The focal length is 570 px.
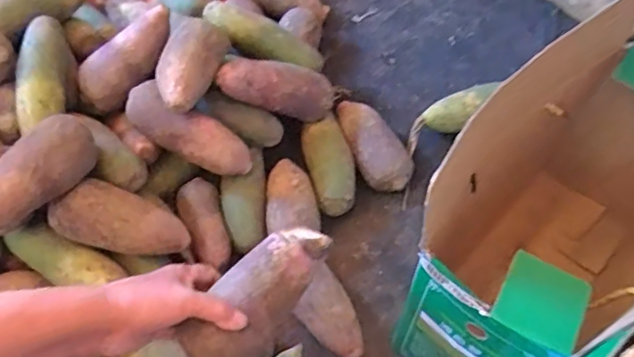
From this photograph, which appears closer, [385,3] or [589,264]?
[589,264]

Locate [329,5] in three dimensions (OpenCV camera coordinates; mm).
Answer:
(21, -301, 1002)

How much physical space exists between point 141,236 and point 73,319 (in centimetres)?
25.9

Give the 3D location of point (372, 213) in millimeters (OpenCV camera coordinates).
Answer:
(76, 48, 786)

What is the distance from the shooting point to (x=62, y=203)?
62.2cm

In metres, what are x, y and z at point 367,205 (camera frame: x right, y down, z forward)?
(0.069, 0.037, 0.790)

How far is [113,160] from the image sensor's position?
66.4 centimetres

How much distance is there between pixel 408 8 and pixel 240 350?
2.389 ft

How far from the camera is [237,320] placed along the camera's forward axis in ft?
1.52

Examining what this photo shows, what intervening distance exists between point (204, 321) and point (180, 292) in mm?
33

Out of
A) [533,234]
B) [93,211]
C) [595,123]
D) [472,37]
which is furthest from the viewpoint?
[472,37]

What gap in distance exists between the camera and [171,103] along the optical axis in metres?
0.66

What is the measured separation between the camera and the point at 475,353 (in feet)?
1.71

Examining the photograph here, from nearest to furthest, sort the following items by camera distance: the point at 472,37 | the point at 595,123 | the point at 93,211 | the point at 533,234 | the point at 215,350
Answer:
the point at 215,350 → the point at 93,211 → the point at 595,123 → the point at 533,234 → the point at 472,37

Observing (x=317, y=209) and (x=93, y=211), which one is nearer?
(x=93, y=211)

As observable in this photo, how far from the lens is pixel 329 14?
0.99 metres

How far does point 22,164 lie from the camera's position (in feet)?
1.89

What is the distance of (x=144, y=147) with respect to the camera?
28.07 inches

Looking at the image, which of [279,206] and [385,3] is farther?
[385,3]

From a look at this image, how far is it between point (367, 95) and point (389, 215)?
228 millimetres

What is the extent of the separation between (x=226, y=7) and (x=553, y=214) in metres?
0.54

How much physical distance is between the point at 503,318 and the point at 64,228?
47.0cm

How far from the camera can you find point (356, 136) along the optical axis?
2.639 feet
